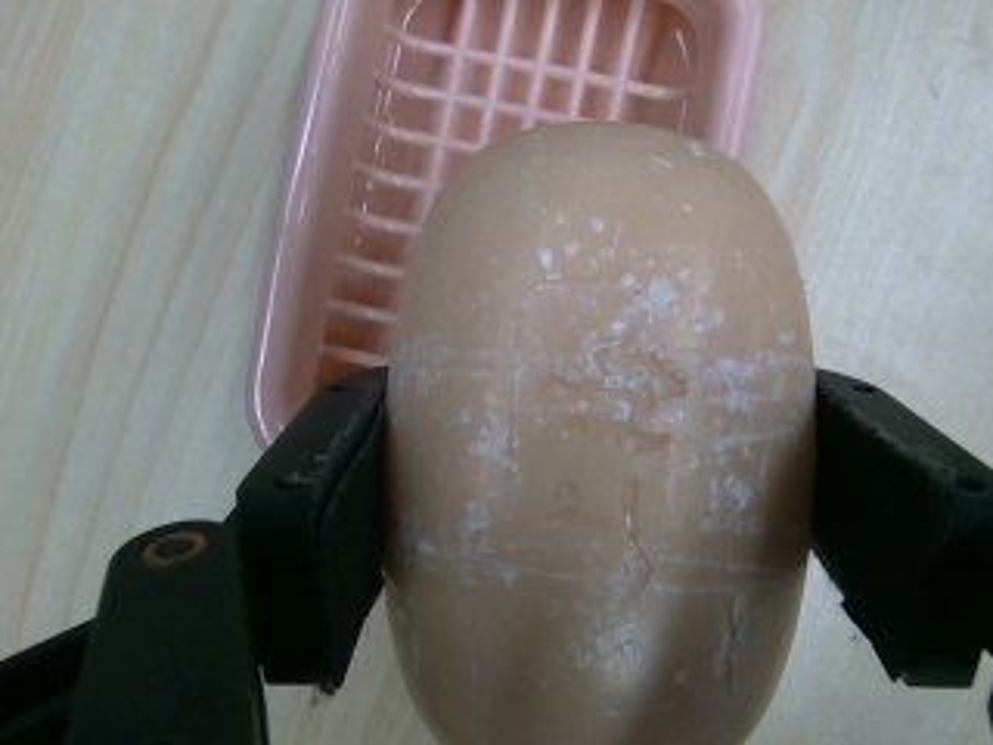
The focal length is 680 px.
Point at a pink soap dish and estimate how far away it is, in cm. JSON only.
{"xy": [439, 72], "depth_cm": 15.3}
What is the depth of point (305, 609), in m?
0.069
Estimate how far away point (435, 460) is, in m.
0.077
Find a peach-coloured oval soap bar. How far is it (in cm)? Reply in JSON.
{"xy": [600, 383], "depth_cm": 7.4}
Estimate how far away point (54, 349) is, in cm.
16.7
